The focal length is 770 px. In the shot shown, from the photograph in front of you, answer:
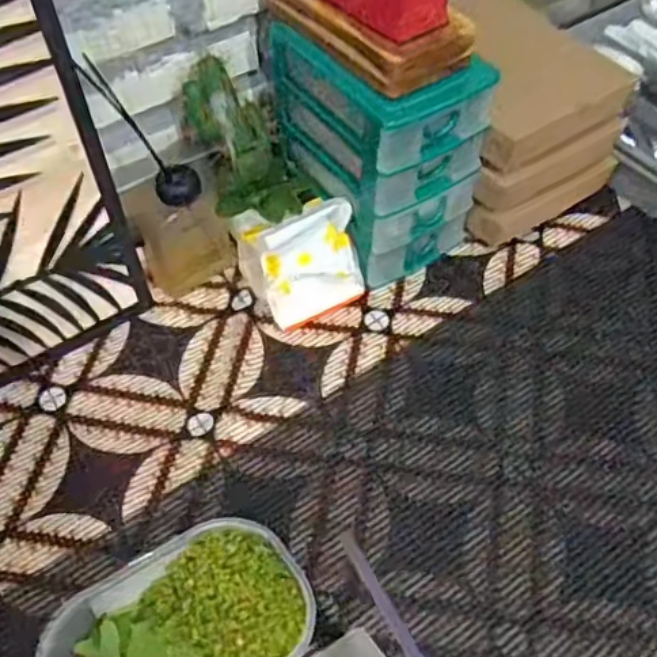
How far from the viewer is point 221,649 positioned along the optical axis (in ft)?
1.74

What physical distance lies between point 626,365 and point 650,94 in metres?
0.42

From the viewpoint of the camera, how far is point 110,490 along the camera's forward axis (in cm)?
66.7

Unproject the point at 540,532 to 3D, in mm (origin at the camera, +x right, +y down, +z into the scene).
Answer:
(180, 173, 641)

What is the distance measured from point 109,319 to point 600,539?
51.5cm

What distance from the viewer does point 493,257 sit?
85.4 cm

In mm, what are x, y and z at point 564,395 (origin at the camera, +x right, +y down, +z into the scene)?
(224, 64, 727)

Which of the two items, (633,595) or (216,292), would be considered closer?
(633,595)

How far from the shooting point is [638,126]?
974 millimetres

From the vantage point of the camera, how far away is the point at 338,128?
747 mm

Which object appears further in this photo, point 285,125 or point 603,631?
point 285,125

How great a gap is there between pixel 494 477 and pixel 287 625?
0.24 m

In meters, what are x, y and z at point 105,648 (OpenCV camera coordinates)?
(-0.163, 0.234, 0.545)

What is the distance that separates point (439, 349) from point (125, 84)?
403 mm

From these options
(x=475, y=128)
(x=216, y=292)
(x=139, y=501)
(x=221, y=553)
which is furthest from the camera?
(x=216, y=292)

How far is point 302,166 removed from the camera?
84.5 cm

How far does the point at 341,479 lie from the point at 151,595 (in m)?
0.19

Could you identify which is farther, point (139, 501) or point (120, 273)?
point (120, 273)

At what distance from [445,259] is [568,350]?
0.17 m

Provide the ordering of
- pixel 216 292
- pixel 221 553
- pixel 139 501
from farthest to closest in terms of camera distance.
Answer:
pixel 216 292
pixel 139 501
pixel 221 553

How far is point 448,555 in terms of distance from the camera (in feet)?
2.04

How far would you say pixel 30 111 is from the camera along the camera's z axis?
2.105ft

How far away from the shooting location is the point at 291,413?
28.31 inches
